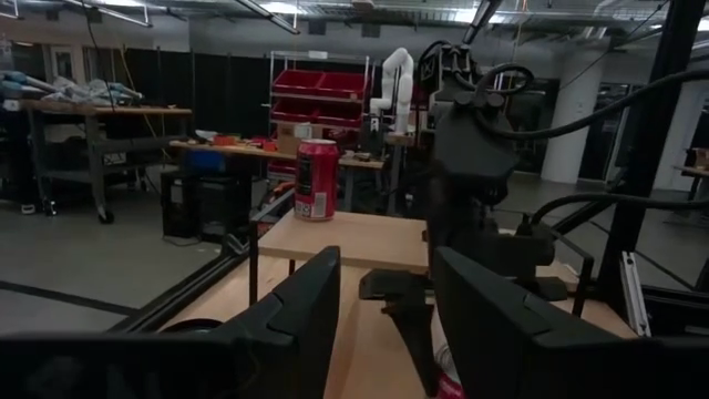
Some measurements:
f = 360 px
Question: Compute the distance from the fingertips to the red can located at 318,153.
Answer: 446 millimeters

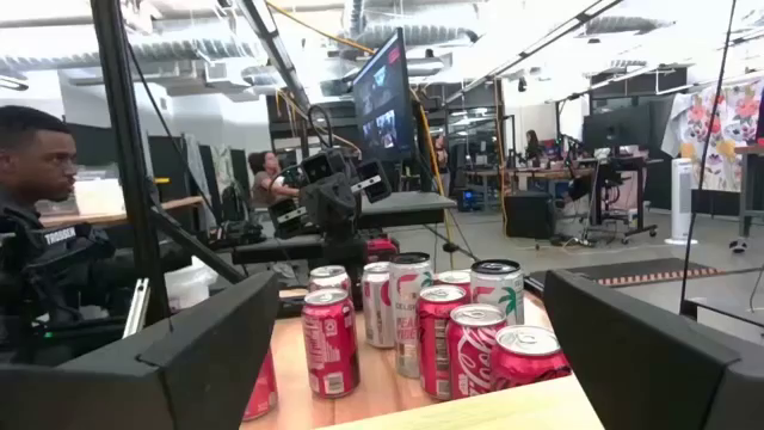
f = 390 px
Question: Compute the distance from the fingertips to the white can located at 497,274.
Answer: 330 millimeters

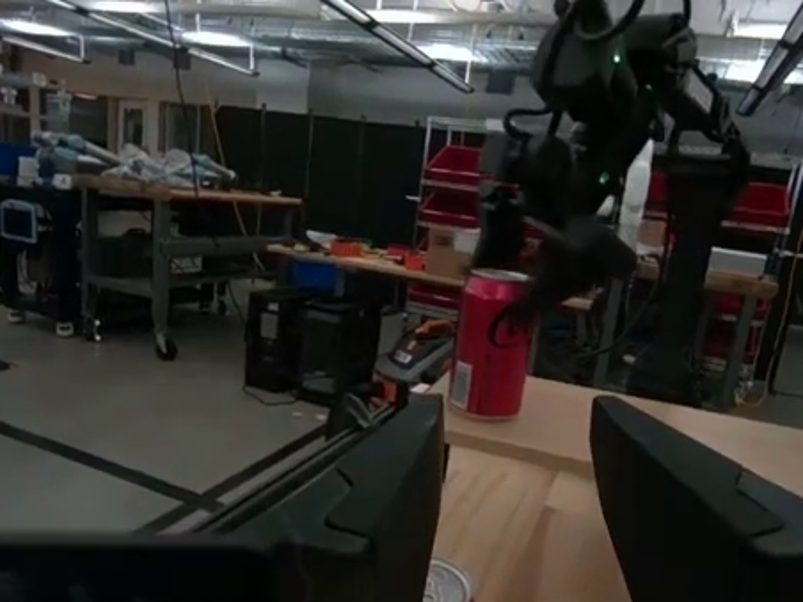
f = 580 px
Question: Compute the distance from the fingertips to the red can located at 491,361.
Answer: 374 millimeters

